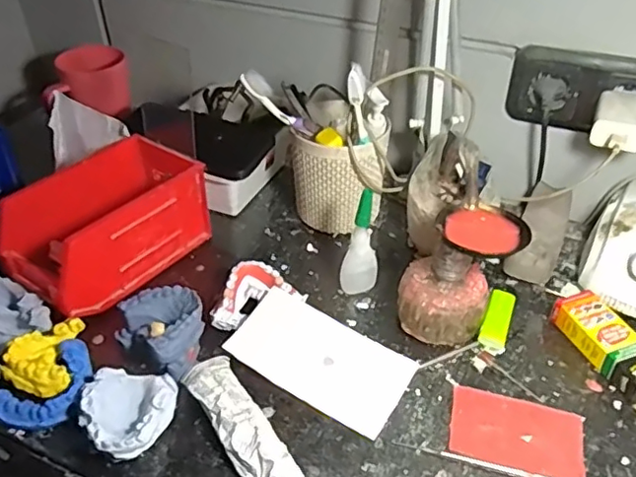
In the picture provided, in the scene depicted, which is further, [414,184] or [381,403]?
[414,184]

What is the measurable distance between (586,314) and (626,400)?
7.5cm

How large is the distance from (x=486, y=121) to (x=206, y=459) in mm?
504

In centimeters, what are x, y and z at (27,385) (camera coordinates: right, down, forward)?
(-21.8, 11.1, 44.8)

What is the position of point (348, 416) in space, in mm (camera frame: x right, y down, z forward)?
(23, 135, 442)

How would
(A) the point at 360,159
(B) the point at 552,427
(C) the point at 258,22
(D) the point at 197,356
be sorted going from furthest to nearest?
(C) the point at 258,22
(A) the point at 360,159
(D) the point at 197,356
(B) the point at 552,427

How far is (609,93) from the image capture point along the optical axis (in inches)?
22.05

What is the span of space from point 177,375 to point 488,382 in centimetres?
24.6

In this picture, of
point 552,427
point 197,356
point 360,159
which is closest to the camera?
point 552,427

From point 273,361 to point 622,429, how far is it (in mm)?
272

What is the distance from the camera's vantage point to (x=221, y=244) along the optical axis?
0.605 meters

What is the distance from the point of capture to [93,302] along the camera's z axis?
0.512 metres

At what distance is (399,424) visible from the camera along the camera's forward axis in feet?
1.434

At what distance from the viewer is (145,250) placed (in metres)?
0.545

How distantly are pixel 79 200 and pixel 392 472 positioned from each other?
1.200ft

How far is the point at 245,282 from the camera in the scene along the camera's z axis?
52.6 centimetres

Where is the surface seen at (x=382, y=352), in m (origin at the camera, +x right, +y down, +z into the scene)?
(0.053, 0.094, 0.482)

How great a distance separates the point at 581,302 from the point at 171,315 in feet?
1.148

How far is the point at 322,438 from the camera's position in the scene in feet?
1.412

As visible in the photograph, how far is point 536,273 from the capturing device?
54.7 centimetres

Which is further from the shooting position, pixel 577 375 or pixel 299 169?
pixel 299 169

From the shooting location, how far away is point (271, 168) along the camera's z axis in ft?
2.220

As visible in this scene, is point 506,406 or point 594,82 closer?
point 506,406
